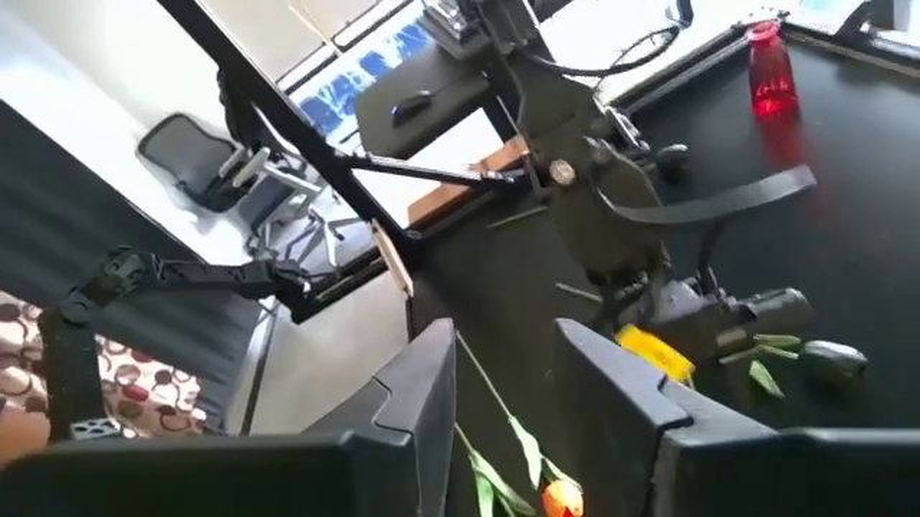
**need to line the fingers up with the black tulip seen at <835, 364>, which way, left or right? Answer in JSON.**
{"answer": "right"}

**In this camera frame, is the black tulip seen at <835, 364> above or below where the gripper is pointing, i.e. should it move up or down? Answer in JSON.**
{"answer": "down"}

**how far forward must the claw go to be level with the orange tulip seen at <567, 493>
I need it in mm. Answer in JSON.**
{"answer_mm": 228}

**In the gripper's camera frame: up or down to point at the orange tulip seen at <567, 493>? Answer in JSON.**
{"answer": "down"}

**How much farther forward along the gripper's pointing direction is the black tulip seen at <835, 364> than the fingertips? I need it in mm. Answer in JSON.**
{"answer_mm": 226}

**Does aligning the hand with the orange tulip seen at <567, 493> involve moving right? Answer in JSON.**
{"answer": true}

